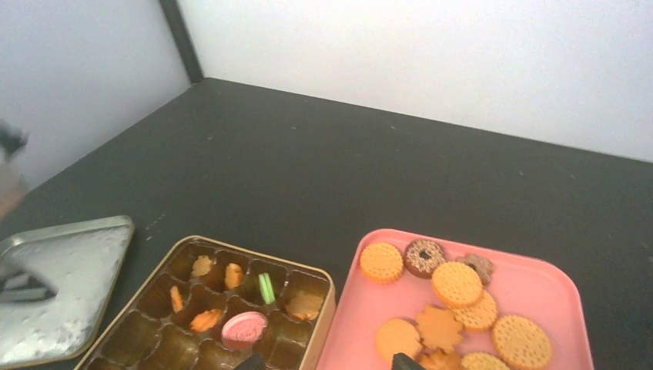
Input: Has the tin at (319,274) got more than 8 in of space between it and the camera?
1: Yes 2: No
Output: 1
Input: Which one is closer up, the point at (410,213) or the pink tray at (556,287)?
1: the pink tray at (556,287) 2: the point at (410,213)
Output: 1
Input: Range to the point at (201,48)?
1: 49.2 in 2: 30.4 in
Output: 2
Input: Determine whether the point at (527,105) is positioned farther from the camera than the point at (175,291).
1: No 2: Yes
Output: 2
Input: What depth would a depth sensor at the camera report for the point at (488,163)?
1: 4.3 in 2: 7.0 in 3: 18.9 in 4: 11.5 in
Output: 3
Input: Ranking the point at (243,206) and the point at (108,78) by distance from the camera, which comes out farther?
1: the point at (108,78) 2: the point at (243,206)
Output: 1
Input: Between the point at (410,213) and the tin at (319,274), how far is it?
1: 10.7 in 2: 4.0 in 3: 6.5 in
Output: 3
